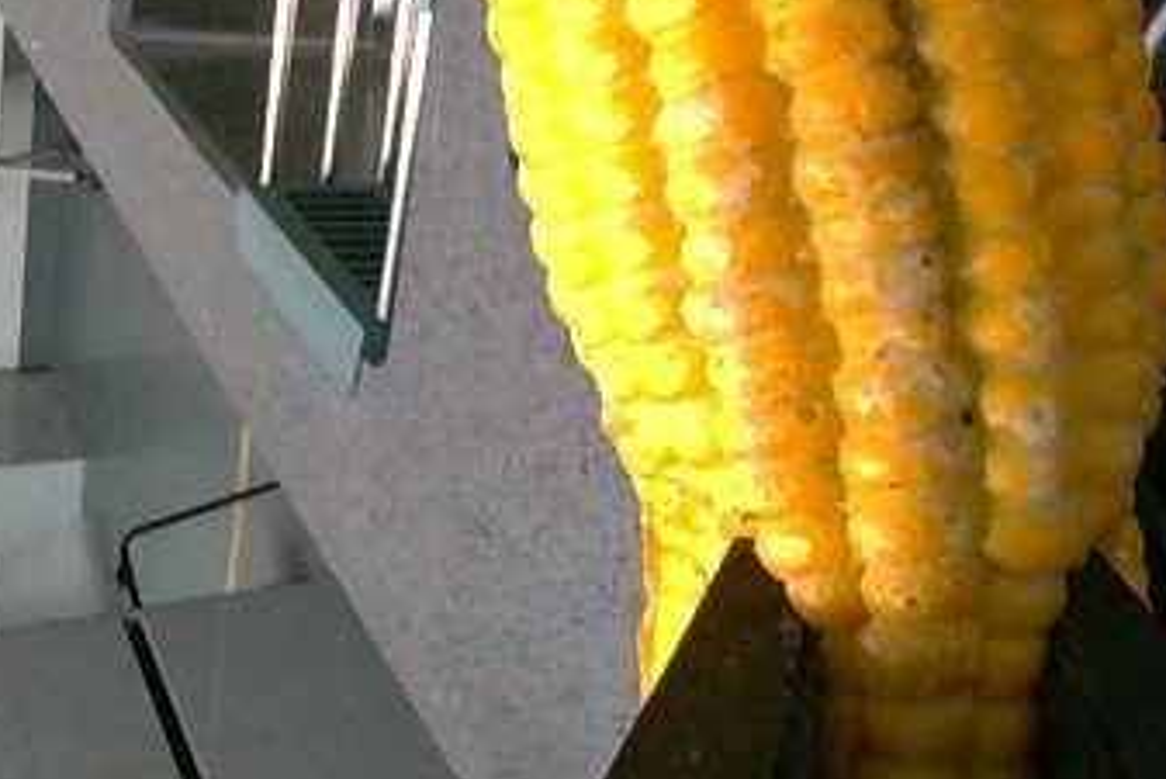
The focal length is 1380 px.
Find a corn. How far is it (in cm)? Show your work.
Position in the image: (814, 8)
Opposite edges: (534, 228), (1156, 124)
Apparent span = sqrt((1156 - 534)**2 + (228 - 124)**2) = 631 px
True span ~ 4.1 cm
Depth = focal length * true span / apparent span = 1380 * 4.1 / 631 = 9.0 cm
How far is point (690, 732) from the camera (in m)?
0.07
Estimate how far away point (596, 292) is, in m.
0.09
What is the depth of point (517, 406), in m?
0.46
